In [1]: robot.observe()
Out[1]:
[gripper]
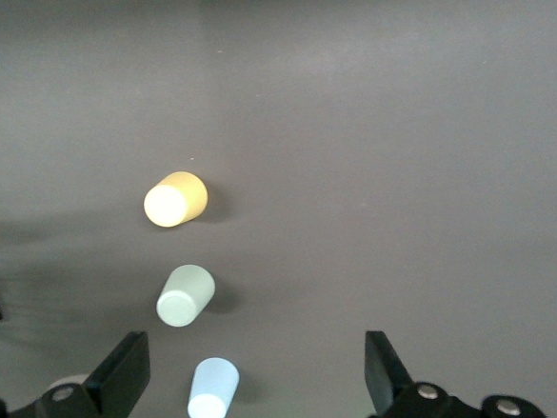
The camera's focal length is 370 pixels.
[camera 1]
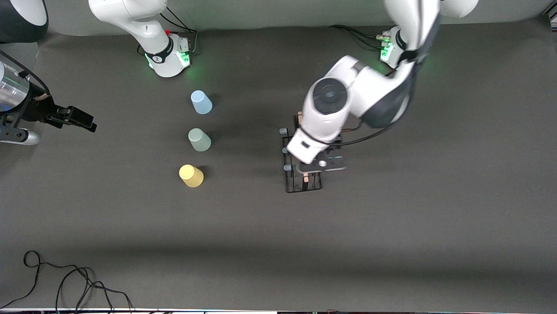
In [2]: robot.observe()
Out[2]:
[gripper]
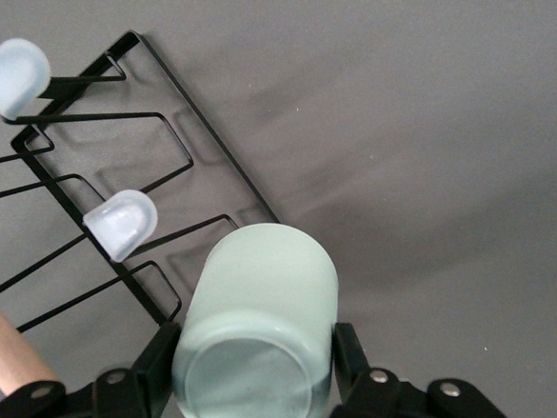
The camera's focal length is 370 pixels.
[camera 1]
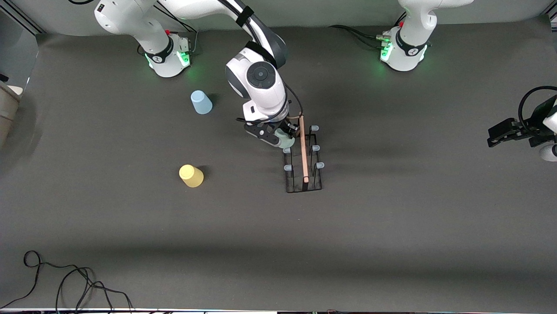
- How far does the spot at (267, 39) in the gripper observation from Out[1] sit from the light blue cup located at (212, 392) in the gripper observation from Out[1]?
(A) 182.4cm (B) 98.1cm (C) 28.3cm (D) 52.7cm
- D
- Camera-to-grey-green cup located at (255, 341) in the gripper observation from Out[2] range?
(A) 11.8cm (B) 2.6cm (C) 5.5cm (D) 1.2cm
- A
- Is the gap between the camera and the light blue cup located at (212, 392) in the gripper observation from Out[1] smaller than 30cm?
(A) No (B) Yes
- A
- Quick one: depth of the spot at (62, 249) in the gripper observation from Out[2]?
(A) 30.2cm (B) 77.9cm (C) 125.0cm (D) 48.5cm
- A
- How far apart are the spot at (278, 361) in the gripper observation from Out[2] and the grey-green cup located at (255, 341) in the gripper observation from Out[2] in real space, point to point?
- 1.0cm
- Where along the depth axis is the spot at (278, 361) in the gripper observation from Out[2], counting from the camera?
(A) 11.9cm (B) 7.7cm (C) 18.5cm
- A
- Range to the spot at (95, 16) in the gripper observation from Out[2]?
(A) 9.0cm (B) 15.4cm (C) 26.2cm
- C
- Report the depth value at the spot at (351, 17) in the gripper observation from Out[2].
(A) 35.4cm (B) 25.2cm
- B
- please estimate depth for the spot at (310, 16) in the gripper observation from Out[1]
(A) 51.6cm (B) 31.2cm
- A
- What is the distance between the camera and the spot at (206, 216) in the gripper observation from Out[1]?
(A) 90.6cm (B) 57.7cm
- B
